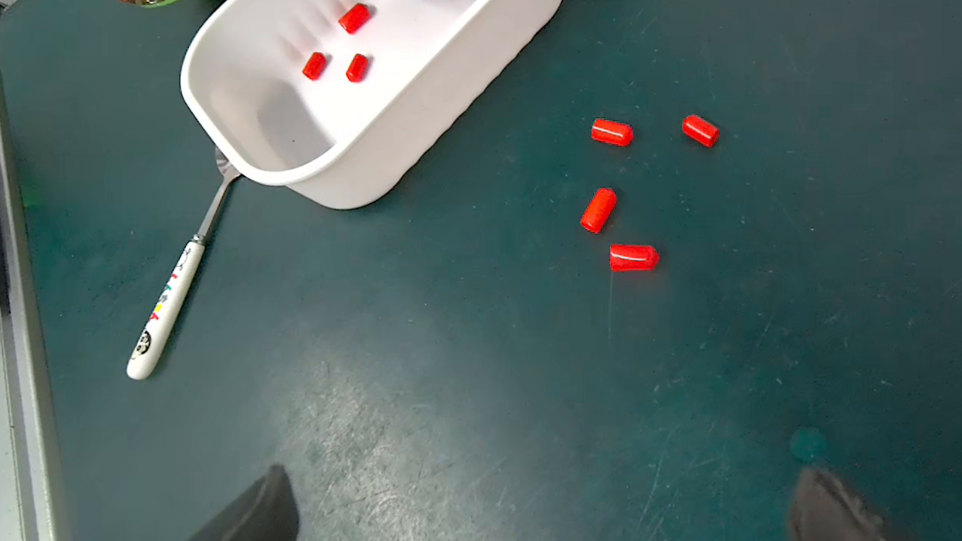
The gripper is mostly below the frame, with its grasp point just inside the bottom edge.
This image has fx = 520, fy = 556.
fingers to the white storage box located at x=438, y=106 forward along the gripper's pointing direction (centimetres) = 24.4
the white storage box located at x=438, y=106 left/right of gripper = left
